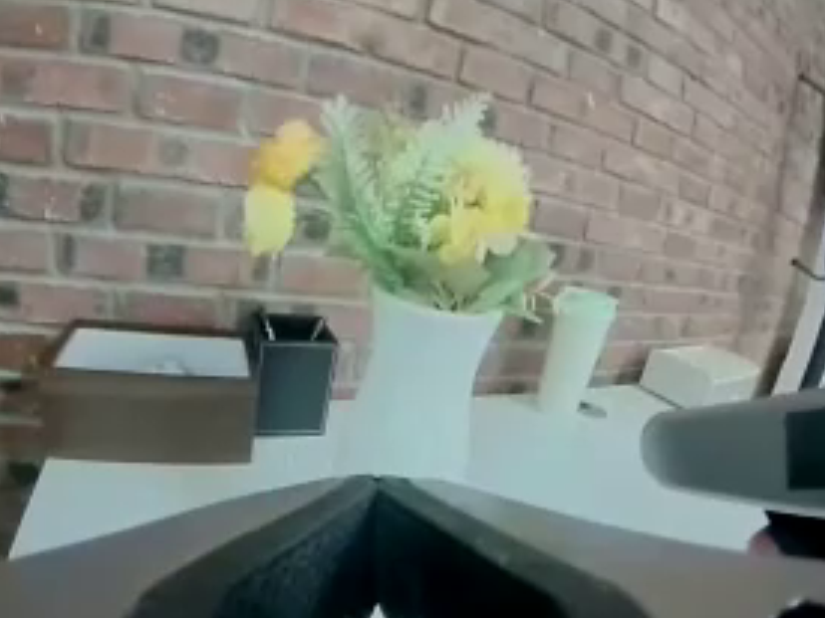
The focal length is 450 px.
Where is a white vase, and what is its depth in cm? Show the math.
Location: (405, 425)
Opposite edges: (363, 379), (468, 404)
Apparent span = √((468 − 363)² + (404 − 379)²) = 108 px
Real span ≈ 6.4 cm
Depth = focal length × real span ÷ apparent span = 450 × 6.4 ÷ 108 = 26.7 cm
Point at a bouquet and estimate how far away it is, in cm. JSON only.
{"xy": [425, 201], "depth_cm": 22.0}
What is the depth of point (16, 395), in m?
0.44
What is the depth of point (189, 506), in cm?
34.9
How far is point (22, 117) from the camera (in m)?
0.38
